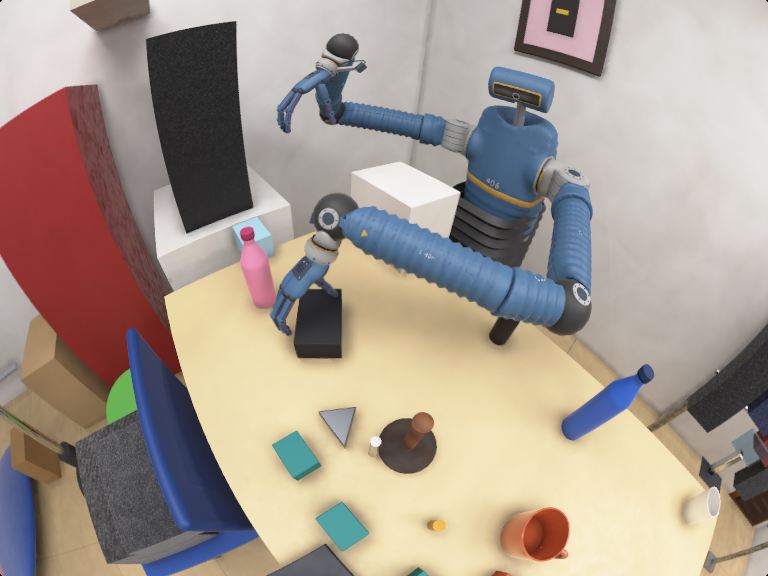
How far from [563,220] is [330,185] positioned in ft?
5.41

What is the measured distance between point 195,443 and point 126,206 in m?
1.27

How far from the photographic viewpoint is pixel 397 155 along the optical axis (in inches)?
84.84

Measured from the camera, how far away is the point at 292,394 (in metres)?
0.55

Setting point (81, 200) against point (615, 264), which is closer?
point (81, 200)

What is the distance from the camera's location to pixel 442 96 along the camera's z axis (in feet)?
5.68

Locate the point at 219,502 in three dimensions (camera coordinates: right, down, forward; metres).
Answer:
(-0.320, 0.418, 0.387)

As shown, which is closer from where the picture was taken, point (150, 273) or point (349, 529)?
point (349, 529)

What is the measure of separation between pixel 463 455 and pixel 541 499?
0.20 metres

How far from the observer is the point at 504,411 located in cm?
55.2

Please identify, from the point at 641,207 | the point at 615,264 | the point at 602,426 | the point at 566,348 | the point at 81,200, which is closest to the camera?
the point at 602,426

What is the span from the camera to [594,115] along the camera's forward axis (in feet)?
3.42

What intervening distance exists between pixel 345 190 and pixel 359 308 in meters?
1.55

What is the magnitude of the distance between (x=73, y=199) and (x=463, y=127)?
1447 mm

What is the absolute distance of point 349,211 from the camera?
473 millimetres

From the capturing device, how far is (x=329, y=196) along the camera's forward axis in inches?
18.68

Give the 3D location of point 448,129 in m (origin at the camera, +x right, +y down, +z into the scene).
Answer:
(0.249, -0.613, 0.981)

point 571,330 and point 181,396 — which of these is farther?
point 181,396

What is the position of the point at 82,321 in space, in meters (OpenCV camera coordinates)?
(-1.267, 0.141, 0.729)

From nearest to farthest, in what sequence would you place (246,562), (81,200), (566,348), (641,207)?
(81,200)
(246,562)
(641,207)
(566,348)

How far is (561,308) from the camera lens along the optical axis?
454 millimetres

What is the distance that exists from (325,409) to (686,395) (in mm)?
2185

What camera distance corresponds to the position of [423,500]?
0.42 m
